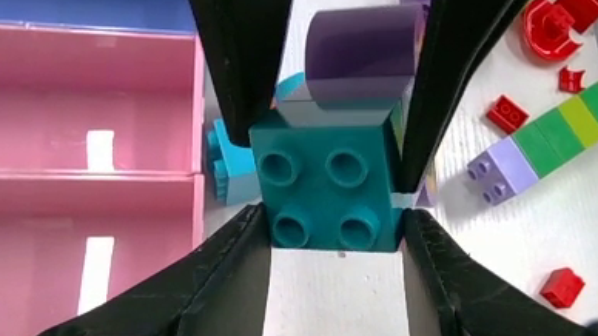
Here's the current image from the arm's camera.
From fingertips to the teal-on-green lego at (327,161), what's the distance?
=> 0.025 metres.
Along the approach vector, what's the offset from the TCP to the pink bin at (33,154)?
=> 0.131 metres.
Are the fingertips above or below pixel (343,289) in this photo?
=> Above.
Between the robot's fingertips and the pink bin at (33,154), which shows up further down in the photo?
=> The robot's fingertips.
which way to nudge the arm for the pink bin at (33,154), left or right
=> Left.
